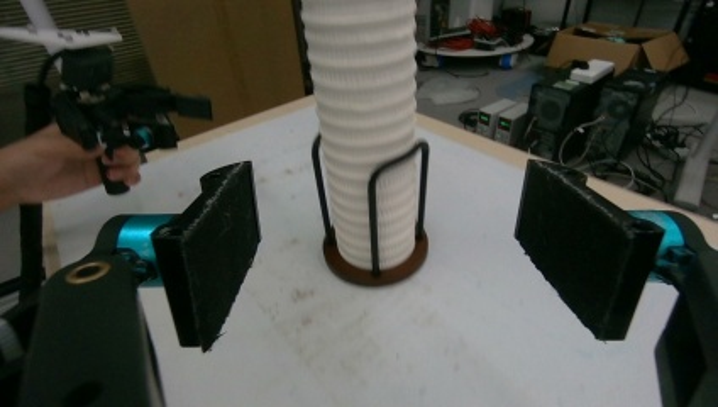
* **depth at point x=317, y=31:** 0.236 metres
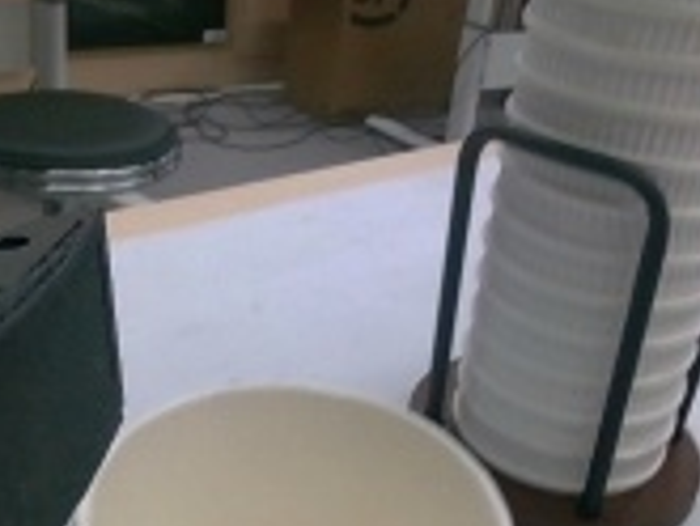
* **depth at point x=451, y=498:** 0.181 metres
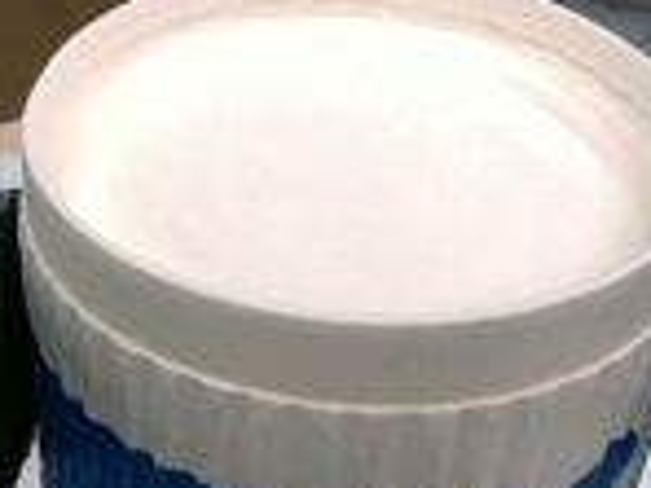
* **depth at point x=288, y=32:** 0.102 metres
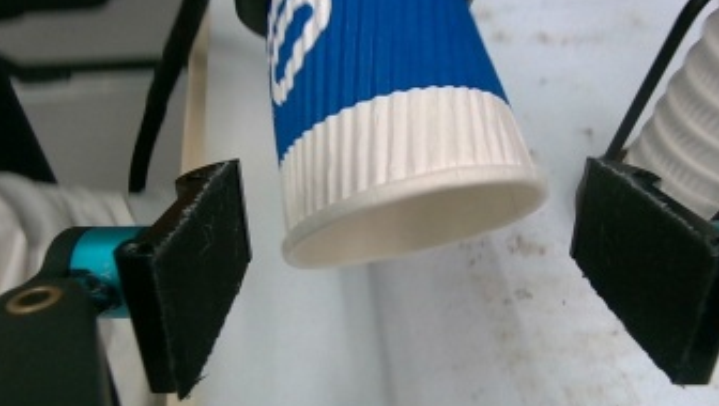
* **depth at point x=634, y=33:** 0.403 metres
